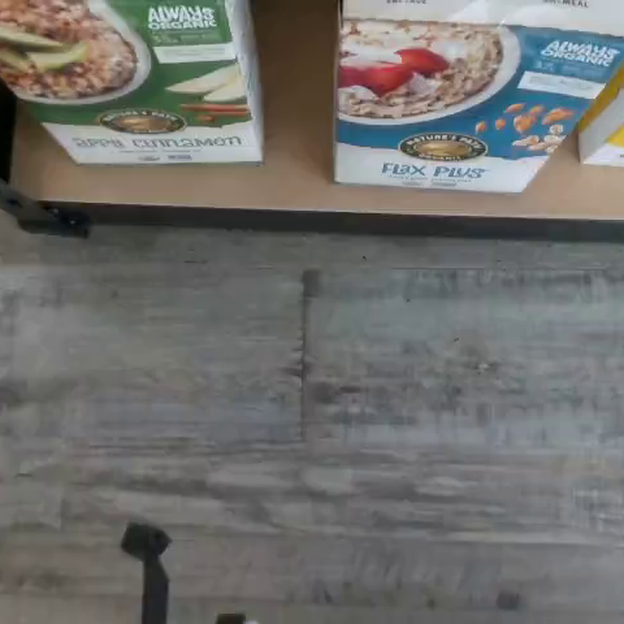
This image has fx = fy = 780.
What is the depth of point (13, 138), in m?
0.543
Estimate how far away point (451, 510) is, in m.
0.584
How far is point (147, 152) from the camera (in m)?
0.504
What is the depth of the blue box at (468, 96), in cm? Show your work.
Physical size ≈ 12.5 cm
Edges: (336, 96), (597, 96)
Size in pixels = 597 − 336 = 261 px
Depth = focal length × physical size / size in pixels = 780 × 12.5 / 261 = 37.4 cm
